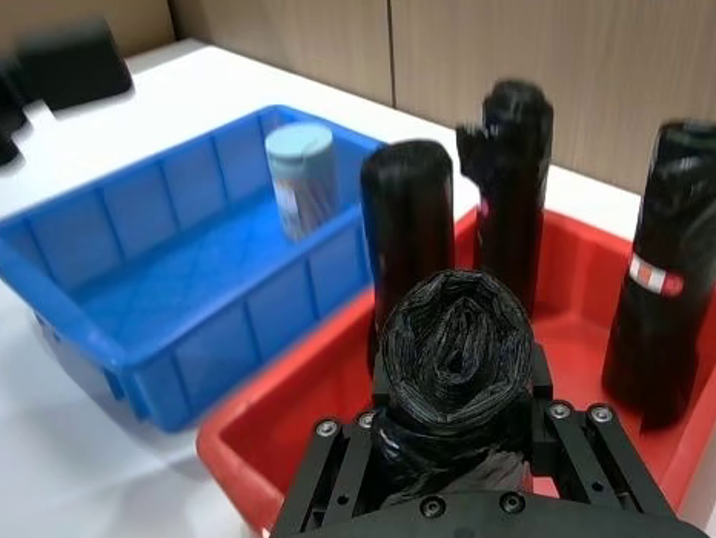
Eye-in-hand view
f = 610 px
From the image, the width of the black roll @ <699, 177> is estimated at 4.2 centimeters.
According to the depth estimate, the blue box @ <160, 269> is 44.3 centimeters from the camera.
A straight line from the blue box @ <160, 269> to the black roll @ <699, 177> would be 37.3 centimeters long.
